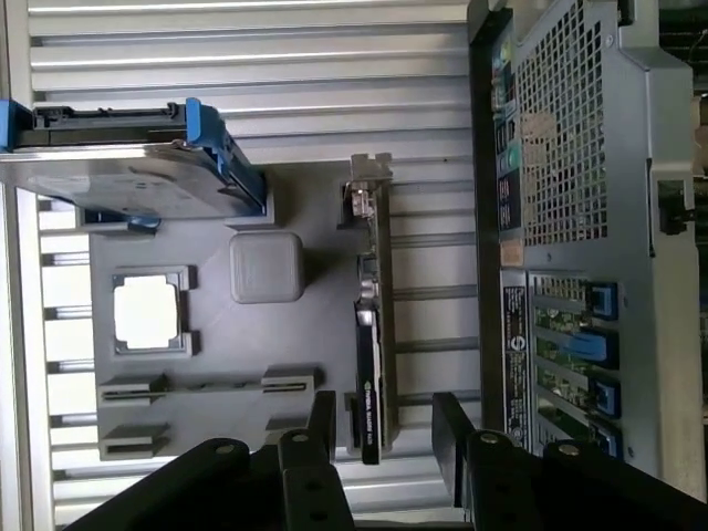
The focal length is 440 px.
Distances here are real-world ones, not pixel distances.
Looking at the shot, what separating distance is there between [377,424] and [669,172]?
0.596ft

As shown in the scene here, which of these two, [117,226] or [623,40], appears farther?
[117,226]

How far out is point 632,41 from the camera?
0.169m

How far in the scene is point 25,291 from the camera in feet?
1.031

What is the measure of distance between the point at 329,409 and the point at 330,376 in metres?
0.185

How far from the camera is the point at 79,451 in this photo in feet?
1.039

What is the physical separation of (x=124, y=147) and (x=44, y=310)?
21.5 cm

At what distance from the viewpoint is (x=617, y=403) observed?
6.96 inches

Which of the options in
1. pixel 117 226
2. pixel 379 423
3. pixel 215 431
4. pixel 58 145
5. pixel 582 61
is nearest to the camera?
pixel 58 145

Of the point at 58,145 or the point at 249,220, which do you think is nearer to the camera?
the point at 58,145

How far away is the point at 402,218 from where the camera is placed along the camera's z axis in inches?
12.75

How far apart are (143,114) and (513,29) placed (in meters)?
0.224

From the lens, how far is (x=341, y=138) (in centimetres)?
32.3

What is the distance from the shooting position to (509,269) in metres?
0.301

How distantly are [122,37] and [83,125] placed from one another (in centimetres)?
20.3

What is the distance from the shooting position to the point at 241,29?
1.054ft

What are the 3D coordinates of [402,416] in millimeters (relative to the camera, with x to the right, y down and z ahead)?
(35, 109, 325)

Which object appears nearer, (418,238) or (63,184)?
(63,184)

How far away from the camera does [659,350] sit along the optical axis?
155 millimetres

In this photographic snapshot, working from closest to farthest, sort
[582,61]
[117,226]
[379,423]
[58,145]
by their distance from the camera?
[58,145]
[582,61]
[379,423]
[117,226]

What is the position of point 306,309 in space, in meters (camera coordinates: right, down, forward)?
(-0.034, 0.028, 0.315)

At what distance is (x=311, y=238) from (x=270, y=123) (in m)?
0.091

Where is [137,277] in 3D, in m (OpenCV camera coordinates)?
(-0.148, 0.005, 0.297)
